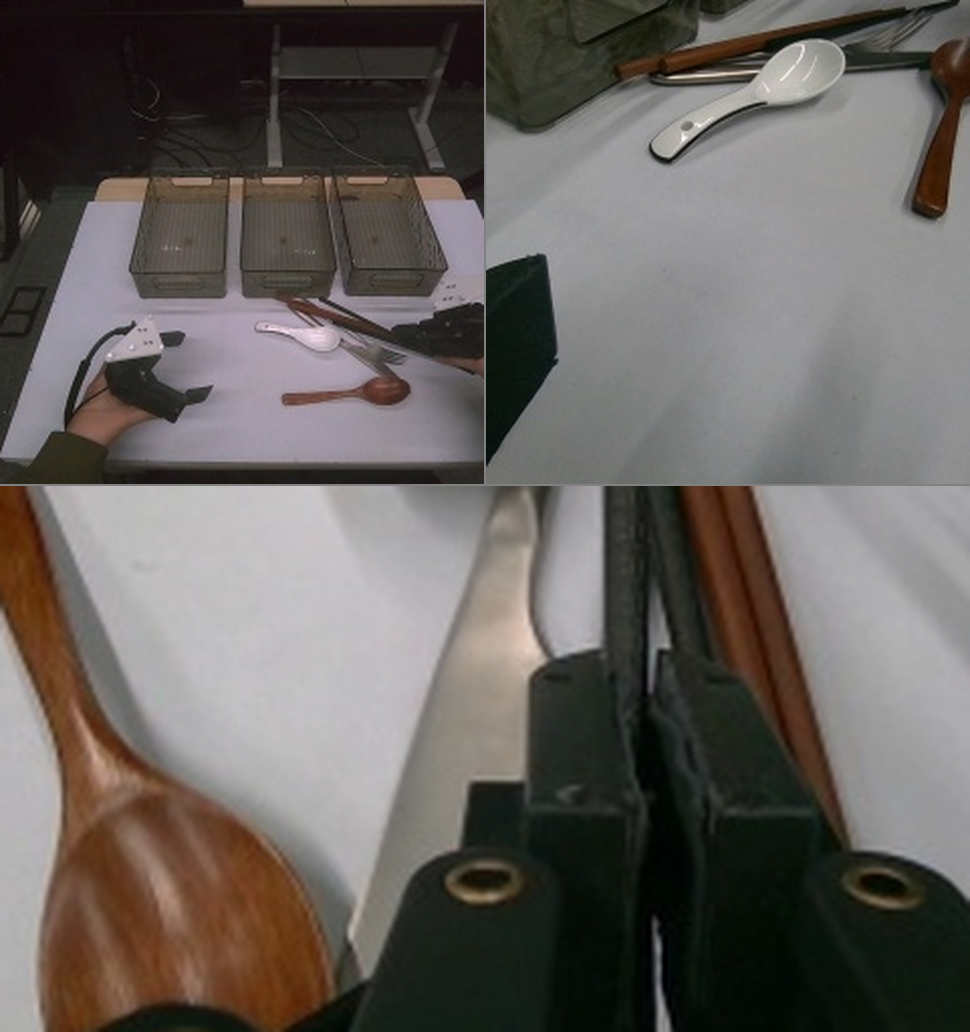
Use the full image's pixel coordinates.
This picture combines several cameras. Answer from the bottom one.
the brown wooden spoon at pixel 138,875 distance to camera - 14.8 cm
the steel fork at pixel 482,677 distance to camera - 16.8 cm
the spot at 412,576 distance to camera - 18.2 cm
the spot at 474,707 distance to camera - 16.6 cm
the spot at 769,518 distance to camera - 17.9 cm
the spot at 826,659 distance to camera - 16.5 cm
